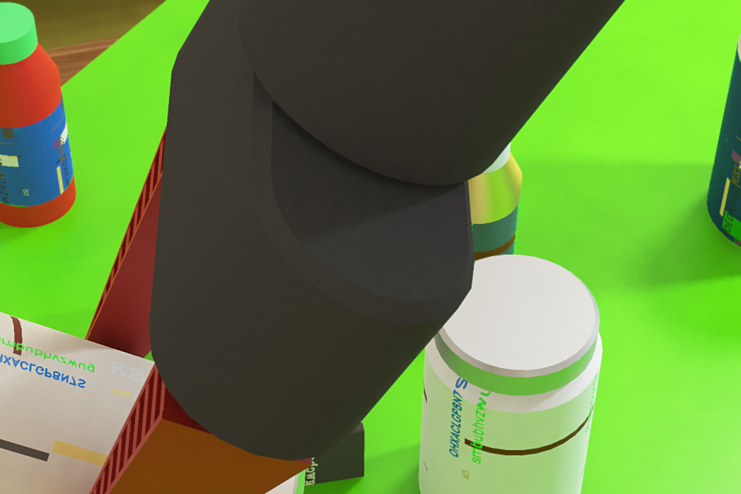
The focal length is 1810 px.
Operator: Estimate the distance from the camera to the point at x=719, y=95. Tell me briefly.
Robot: The point at x=719, y=95 appears at a camera distance of 989mm.
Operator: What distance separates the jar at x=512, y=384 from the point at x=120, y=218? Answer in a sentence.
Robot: The point at x=120, y=218 lies at a distance from the jar at x=512, y=384 of about 292mm.
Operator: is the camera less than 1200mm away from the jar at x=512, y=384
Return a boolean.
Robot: true
